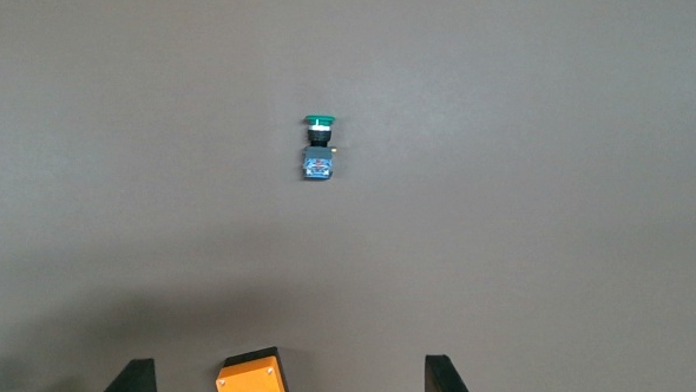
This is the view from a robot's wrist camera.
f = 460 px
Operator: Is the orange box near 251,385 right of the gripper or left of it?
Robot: left
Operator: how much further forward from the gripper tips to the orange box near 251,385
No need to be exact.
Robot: approximately 36 cm
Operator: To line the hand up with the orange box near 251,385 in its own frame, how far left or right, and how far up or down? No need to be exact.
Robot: left by 7 cm, down by 21 cm
